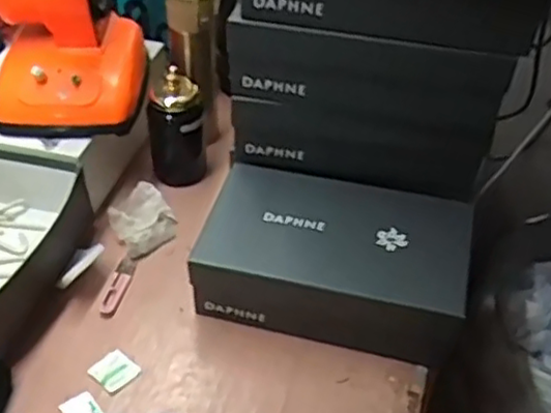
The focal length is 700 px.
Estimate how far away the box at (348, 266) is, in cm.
82.6
